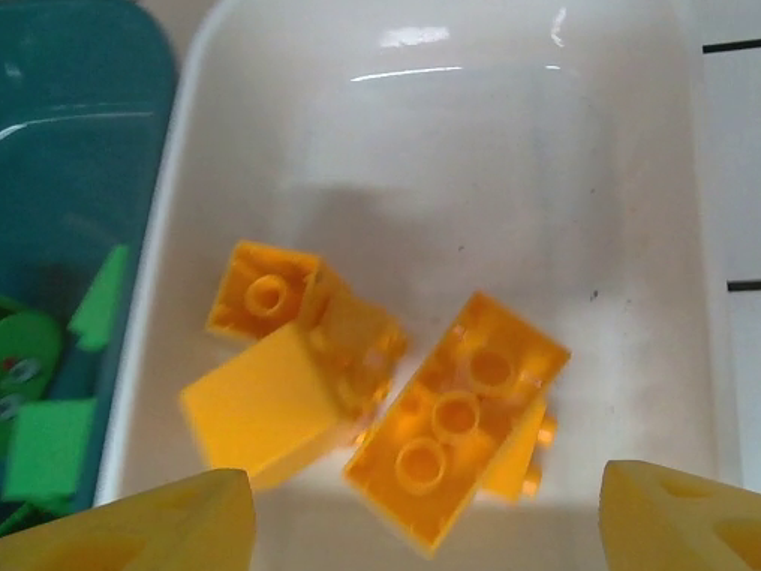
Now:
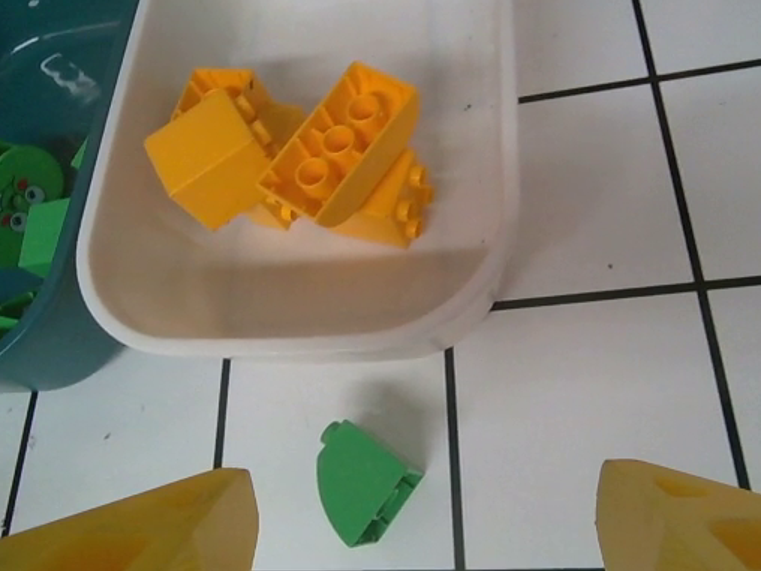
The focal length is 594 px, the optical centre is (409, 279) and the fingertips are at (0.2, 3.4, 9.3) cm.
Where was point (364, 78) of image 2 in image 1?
[493, 321]
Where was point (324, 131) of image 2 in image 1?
[436, 396]
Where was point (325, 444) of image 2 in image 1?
out of view
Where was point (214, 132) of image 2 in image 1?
[283, 403]
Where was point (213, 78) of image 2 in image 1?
[266, 256]
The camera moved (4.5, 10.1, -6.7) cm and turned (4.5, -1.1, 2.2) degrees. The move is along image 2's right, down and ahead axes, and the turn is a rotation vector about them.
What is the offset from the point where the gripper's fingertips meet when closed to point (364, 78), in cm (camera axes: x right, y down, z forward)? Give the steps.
Match in image 1: (493, 321)
Lens distortion: small
Corrected for the turn = (493, 321) rotated by (-4.5, 1.1, -2.2) degrees = (508, 365)
Parallax in y = 365 - 78 = 287 px
Pixels from centre = 365 - 279 = 86 px
Depth = (focal length × move down - pixels from centre × move ahead) / parallax = (594 × 10.1 - 86 × (-6.7)) / 287 = (5999.4 - (-576.2)) / 287 = 6575.6 / 287 = 22.9 cm
Right of the camera = (x - centre x) × depth / focal length = (364 - 409) × 22.9 / 594 = -1.7 cm
Down from the camera = (y - centre y) × depth / focal length = (78 - 279) × 22.9 / 594 = -7.7 cm
Offset = (right, down, depth) - fingertips = (-1.7, -7.7, 22.9) - (0.2, 3.4, 9.3) = (-1.9, -11.1, 13.6) cm
Would the fingertips close on that exact spot? no
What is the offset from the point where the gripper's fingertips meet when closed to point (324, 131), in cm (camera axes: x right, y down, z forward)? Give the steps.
Match in image 1: (436, 396)
Lens distortion: small
Corrected for the turn = (436, 396) rotated by (-4.5, 1.1, -2.2) degrees = (454, 444)
Parallax in y = 444 - 131 = 313 px
Pixels from centre = 444 - 279 = 165 px
Depth = (focal length × move down - pixels from centre × move ahead) / parallax = (594 × 10.1 - 165 × (-6.7)) / 313 = (5999.4 - (-1105.5)) / 313 = 7104.9 / 313 = 22.7 cm
Right of the camera = (x - centre x) × depth / focal length = (324 - 409) × 22.7 / 594 = -3.2 cm
Down from the camera = (y - centre y) × depth / focal length = (131 - 279) × 22.7 / 594 = -5.7 cm
Offset = (right, down, depth) - fingertips = (-3.2, -5.7, 22.7) - (0.2, 3.4, 9.3) = (-3.4, -9.1, 13.4) cm
Would the fingertips close on that exact spot? no
